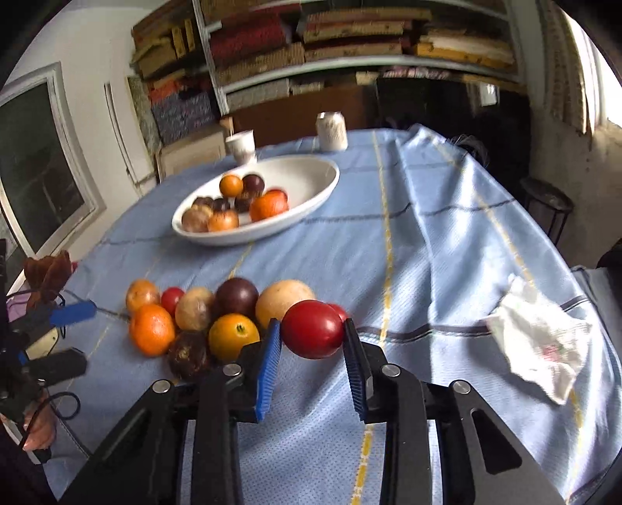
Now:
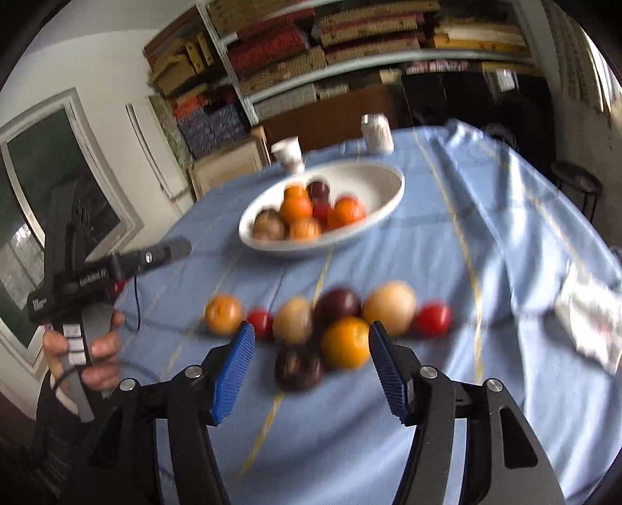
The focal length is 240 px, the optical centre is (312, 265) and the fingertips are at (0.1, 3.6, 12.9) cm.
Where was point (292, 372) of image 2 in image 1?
[181, 360]
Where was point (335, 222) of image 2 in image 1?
[256, 214]
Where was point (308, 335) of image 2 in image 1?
[204, 325]
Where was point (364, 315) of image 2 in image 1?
[256, 310]
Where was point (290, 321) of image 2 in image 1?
[186, 310]
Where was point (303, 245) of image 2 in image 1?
[223, 235]
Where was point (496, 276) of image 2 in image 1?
[416, 281]
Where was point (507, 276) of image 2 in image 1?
[431, 283]
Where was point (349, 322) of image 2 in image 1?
[236, 315]
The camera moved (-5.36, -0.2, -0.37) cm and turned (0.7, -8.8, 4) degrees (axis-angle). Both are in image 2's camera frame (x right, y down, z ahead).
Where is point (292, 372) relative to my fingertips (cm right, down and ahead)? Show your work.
In image 1: (181, 360)
Lens distortion: too large to triangulate
Depth ≈ 16.4 cm
Right of the camera ≈ -1.5 cm
Down from the camera ≈ 7.9 cm
Offset = (right, down, depth) - fingertips = (-1.5, 7.9, 16.4) - (0.1, 3.6, 12.9) = (-1.6, 4.3, 3.5) cm
Between the fingers? no
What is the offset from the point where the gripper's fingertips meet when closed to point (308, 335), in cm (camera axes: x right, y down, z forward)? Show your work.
In image 1: (204, 325)
Lens distortion: too large to triangulate
Depth ≈ 19.0 cm
Right of the camera ≈ -0.3 cm
Down from the camera ≈ 5.8 cm
Offset = (right, down, depth) - fingertips = (-0.3, 5.8, 19.0) - (0.1, 3.6, 12.9) = (-0.4, 2.2, 6.1) cm
Between the fingers? no
